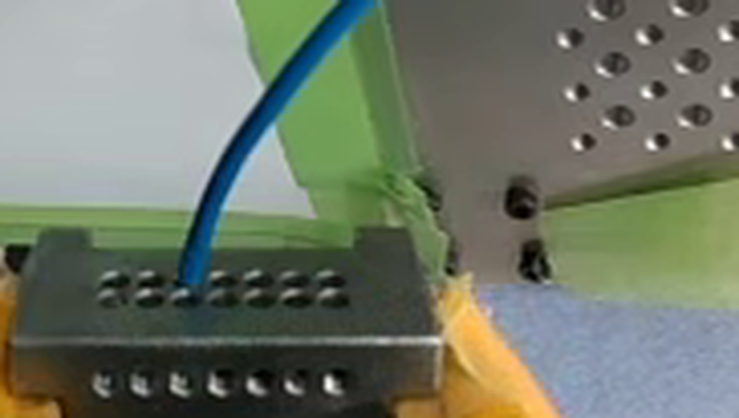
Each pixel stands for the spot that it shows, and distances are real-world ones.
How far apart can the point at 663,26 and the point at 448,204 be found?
99mm

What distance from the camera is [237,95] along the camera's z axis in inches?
15.22

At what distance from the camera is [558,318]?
0.440m

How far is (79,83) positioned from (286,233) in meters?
0.093

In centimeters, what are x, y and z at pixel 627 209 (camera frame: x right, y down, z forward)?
(7.7, 0.0, 38.6)

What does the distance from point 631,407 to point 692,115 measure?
0.480 feet

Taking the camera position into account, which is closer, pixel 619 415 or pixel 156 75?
pixel 156 75

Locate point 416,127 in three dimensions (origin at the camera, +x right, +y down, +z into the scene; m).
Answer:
(0.014, -0.025, 0.381)

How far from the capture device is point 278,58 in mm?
371

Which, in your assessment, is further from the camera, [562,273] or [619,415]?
[619,415]

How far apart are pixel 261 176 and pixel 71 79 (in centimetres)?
7.2

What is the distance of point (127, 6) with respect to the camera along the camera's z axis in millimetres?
366

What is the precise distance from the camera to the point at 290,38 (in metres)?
0.363

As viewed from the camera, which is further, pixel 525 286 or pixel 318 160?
pixel 525 286

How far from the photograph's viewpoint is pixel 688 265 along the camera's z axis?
39.2 centimetres

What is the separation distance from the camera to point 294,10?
0.354m

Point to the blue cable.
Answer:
[351,18]

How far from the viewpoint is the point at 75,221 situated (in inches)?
18.10
